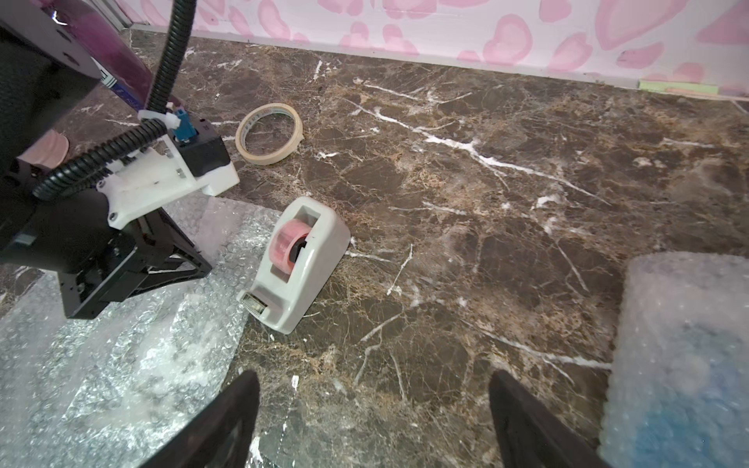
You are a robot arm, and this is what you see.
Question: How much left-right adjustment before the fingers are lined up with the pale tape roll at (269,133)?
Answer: 14.5 cm left

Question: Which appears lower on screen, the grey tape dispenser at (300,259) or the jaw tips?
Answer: the jaw tips

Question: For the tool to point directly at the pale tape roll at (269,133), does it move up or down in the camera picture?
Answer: up

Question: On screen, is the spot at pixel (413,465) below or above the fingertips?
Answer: below

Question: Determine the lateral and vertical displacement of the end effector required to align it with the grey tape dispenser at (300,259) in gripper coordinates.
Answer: 6.7 cm left / 3.7 cm down

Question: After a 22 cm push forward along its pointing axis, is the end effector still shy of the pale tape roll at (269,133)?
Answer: yep

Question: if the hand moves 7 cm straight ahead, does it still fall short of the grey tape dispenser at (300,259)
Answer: yep

